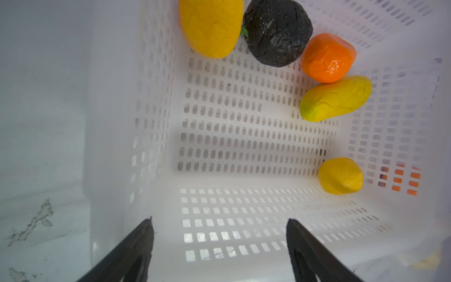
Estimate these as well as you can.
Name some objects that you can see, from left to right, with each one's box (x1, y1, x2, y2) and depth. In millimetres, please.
1. yellow lemon: [179, 0, 244, 59], 141 mm
2. black round fruit: [243, 0, 313, 67], 169 mm
3. yellow elongated fruit: [299, 75, 372, 122], 199 mm
4. orange fruit: [301, 33, 357, 83], 197 mm
5. yellow lemon: [318, 157, 363, 195], 227 mm

